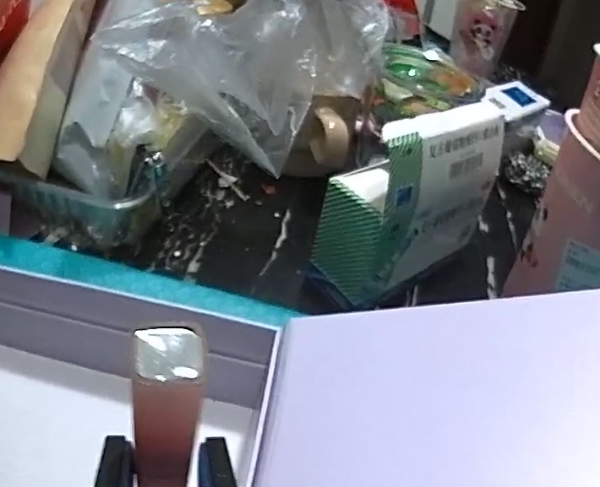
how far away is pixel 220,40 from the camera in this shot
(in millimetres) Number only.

239

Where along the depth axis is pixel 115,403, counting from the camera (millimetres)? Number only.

208

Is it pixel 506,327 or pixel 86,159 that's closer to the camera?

pixel 506,327

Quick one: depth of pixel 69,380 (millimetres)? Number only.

210

